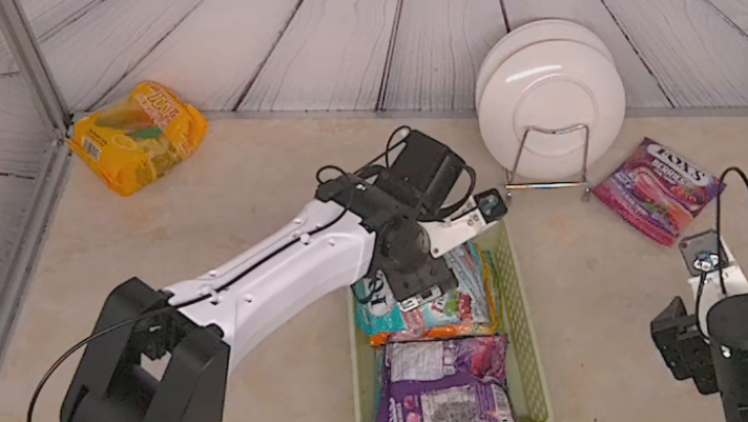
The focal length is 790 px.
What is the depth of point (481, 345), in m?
0.918
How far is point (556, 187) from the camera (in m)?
1.135
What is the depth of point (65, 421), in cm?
52.9
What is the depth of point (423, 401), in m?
0.873
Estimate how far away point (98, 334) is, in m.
0.519
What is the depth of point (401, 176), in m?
0.727
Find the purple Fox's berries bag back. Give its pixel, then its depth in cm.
(428, 384), 88.6 cm
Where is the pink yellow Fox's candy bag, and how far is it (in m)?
(491, 328), 0.947 m
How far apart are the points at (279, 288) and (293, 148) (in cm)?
65.8
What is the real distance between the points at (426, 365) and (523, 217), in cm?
30.2
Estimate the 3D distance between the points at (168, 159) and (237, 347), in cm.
67.1
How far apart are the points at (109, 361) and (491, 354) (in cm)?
50.6
